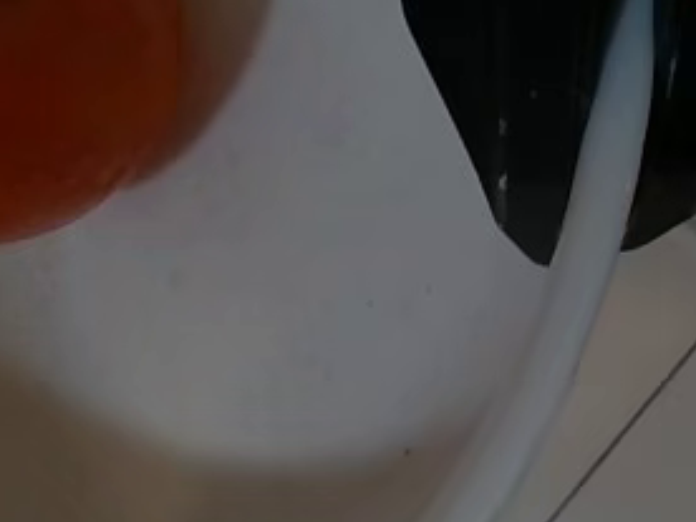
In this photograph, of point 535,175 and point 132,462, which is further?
point 132,462

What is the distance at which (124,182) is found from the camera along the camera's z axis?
0.490 feet

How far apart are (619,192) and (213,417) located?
8.1 cm

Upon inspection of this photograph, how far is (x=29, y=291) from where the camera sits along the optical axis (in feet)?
0.514

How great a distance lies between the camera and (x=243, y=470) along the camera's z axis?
0.130 metres

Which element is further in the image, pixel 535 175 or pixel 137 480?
pixel 137 480

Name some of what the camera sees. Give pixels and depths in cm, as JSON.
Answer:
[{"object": "white bowl", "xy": [74, 495], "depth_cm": 14.1}]

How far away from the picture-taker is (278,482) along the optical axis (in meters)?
0.124

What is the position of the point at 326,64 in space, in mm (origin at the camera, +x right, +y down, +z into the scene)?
(-2, -25, 134)

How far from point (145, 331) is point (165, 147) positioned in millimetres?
26

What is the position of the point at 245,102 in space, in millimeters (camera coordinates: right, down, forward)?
(-13, -21, 141)

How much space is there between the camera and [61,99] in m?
0.130

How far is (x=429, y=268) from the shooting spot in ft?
0.382

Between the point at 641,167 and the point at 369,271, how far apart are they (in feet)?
0.177

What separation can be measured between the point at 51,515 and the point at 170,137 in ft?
0.178

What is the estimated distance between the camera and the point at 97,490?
0.460 feet

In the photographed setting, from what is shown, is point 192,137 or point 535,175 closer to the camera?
point 535,175

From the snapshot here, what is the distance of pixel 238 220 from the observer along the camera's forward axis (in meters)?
0.141
